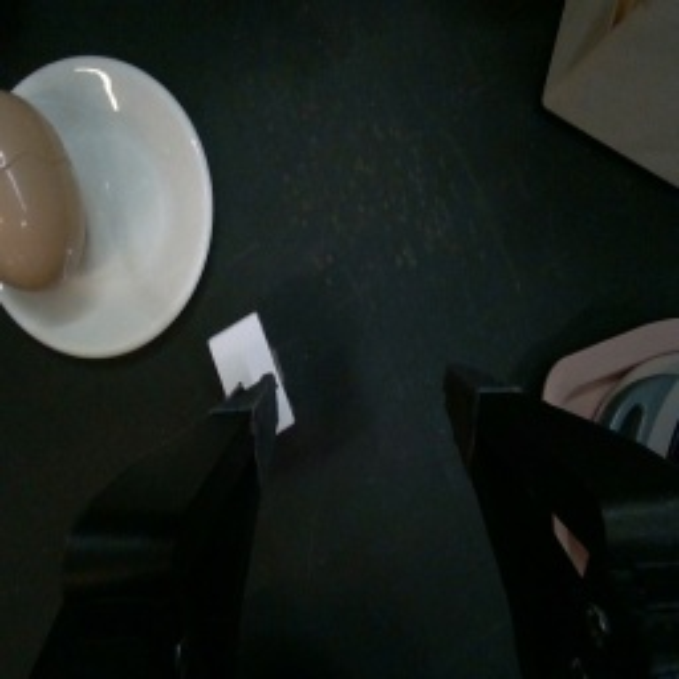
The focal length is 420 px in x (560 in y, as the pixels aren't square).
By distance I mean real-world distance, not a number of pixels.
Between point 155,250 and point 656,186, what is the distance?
0.856 feet

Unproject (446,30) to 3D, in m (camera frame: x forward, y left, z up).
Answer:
(0.216, -0.056, 0.122)

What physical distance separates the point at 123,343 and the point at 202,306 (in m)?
0.04

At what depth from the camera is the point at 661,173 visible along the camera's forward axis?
0.21 metres

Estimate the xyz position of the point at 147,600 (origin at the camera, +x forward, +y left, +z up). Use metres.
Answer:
(0.070, 0.033, -0.033)

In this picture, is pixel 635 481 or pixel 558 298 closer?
pixel 635 481

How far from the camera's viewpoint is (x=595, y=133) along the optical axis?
0.21 m

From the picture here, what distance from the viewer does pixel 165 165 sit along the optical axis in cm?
19.0

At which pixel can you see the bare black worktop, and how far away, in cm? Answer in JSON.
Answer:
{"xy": [370, 163], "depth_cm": 20.6}

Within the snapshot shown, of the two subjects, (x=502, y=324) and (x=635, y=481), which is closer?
(x=635, y=481)

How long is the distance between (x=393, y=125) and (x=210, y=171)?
0.300ft

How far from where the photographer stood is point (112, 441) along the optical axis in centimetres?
18.7

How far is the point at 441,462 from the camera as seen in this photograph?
0.20 meters

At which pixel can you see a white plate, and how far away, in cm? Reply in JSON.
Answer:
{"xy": [149, 226], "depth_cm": 19.0}

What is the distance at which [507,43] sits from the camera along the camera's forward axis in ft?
0.72

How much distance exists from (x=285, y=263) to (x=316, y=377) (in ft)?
0.14

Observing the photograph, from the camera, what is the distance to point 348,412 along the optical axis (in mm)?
199

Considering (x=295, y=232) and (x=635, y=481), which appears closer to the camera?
(x=635, y=481)

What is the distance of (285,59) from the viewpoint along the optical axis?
0.672 ft
